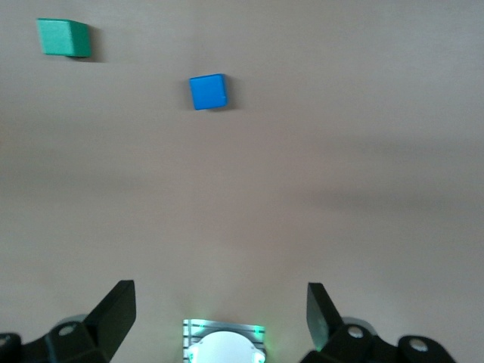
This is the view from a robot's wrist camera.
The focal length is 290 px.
Q: Relative to where the hand is now, is the blue block @ (209,92) left or right?
A: Left
Q: Teleop check: in the wrist view, should I jog up or down to line up with the blue block @ (209,92), and how far?
A: Up 16.6 cm
Q: How far must you still advance to be level with the blue block @ (209,92)?
A: Around 31.7 cm
